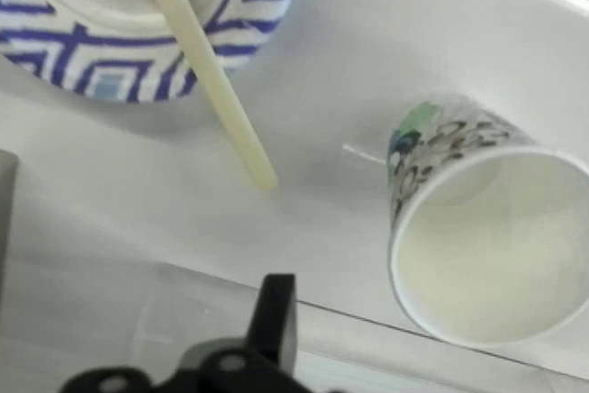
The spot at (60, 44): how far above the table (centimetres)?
Around 2.6 centimetres.
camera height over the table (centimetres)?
Around 32.0 centimetres.
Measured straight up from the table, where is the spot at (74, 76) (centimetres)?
Around 3.7 centimetres.
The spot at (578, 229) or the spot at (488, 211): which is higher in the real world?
The spot at (578, 229).
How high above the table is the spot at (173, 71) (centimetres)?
Around 3.4 centimetres.
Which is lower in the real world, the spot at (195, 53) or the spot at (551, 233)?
The spot at (195, 53).
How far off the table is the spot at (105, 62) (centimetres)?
Around 2.7 centimetres.
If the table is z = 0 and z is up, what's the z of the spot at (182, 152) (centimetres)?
Around 0.0 centimetres.
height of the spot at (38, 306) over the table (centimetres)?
Around 0.0 centimetres.
